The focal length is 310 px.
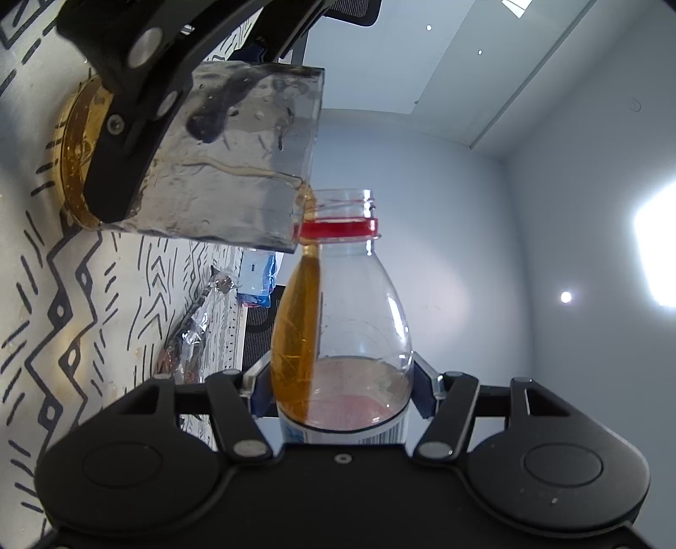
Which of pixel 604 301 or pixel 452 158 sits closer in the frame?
pixel 604 301

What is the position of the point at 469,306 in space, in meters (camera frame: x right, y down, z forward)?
(1.102, 0.171, 2.569)

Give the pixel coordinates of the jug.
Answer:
(220, 160)

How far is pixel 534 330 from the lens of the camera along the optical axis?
2649mm

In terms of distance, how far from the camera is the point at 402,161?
9.681 ft

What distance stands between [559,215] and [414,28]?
2089mm

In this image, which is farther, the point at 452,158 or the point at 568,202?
the point at 452,158

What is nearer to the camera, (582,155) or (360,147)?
(582,155)

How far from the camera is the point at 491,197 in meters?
2.987

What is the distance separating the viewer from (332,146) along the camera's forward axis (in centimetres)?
289.9

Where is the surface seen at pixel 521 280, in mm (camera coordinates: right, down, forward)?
(1769, -62, 2739)

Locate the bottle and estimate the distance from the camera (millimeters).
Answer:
(342, 320), 101 millimeters

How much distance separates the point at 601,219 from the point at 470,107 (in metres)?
1.721

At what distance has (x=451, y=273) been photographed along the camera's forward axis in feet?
8.652

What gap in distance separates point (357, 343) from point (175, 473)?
0.223ft

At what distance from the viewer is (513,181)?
3.018 meters

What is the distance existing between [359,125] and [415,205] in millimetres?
1086

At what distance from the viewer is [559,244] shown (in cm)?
238.1

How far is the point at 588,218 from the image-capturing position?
202.1 cm
